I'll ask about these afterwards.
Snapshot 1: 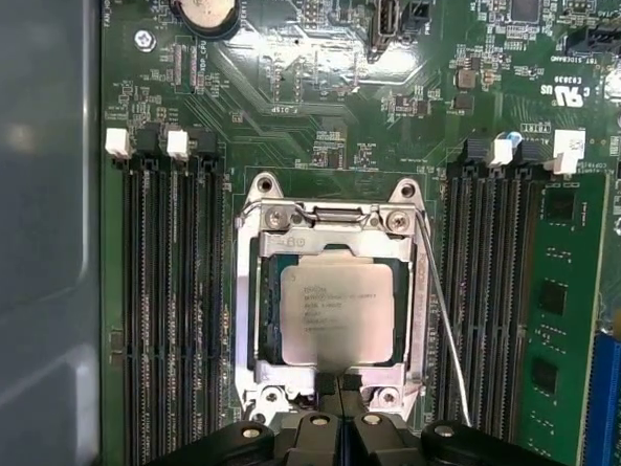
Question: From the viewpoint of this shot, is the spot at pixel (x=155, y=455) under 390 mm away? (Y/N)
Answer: Y.

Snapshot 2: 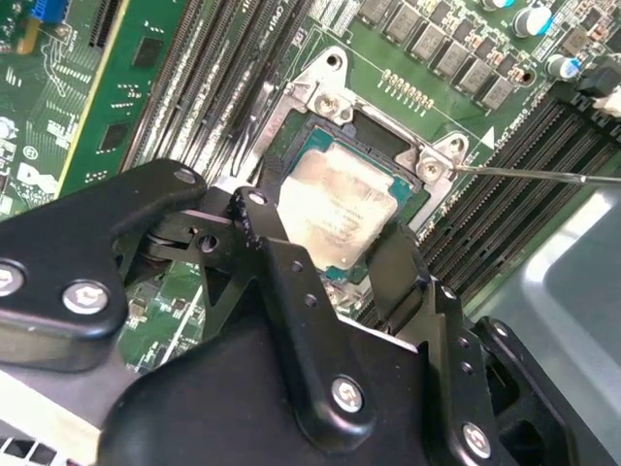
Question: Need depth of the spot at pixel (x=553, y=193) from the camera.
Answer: Somewhere near 156 mm.

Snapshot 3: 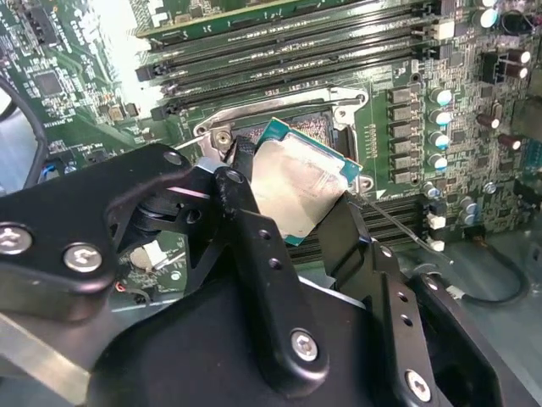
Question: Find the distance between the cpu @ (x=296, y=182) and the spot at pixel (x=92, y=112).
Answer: Around 131 mm.

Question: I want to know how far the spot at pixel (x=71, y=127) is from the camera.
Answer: Roughly 196 mm from the viewpoint.

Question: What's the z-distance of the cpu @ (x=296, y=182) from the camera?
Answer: I'd say 142 mm.

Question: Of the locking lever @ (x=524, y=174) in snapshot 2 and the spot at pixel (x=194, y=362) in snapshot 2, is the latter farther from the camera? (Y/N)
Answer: N.

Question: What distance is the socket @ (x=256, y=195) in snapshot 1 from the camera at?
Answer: About 160 mm from the camera.

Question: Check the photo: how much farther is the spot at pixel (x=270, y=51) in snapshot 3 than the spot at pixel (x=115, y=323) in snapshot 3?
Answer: 114 mm more distance.

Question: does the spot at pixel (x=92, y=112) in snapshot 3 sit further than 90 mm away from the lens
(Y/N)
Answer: Y.

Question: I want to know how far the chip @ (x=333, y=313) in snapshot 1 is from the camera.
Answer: I'd say 158 mm.

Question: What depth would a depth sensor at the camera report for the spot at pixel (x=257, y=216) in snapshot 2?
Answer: It's roughly 104 mm from the lens.

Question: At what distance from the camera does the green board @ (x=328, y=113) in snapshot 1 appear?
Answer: Looks like 161 mm.

